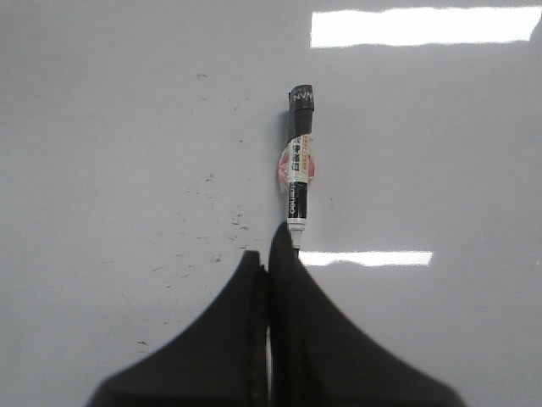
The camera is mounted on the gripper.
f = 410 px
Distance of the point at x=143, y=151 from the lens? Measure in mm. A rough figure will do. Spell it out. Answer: Three hundred forty-four millimetres.
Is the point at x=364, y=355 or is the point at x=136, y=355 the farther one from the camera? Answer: The point at x=136, y=355.
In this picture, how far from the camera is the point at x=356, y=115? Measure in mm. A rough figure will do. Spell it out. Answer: Three hundred fifty-five millimetres.
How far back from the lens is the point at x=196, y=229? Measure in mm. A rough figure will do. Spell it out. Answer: Three hundred thirty millimetres.
